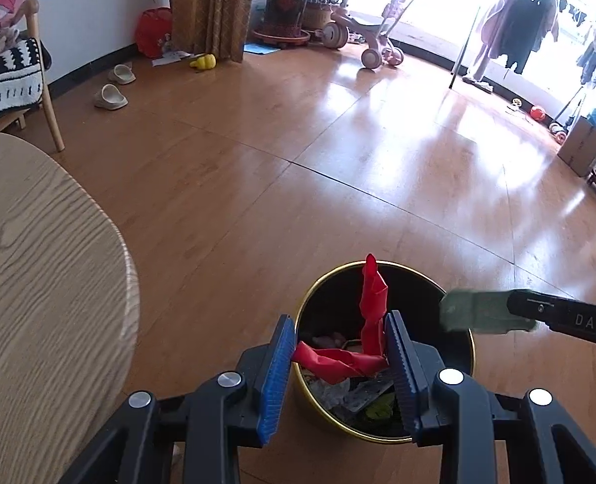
**Question:** Point [151, 159]: less than 50 centimetres from camera?
(A) Yes
(B) No
**Answer:** B

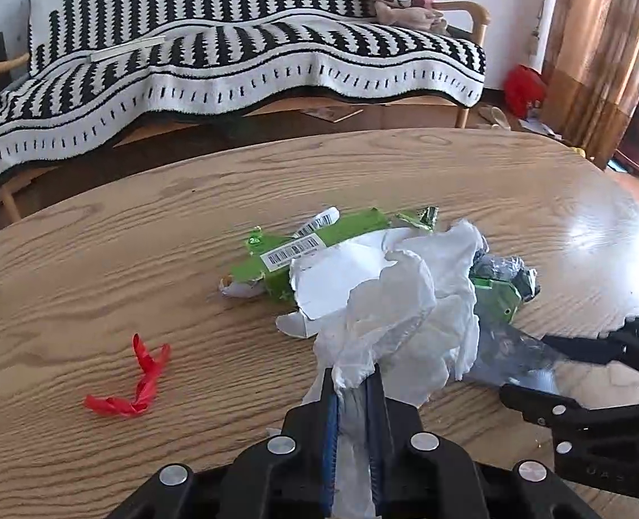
**Question:** Point [74, 457]: less than 30 centimetres from camera?
(A) Yes
(B) No
**Answer:** A

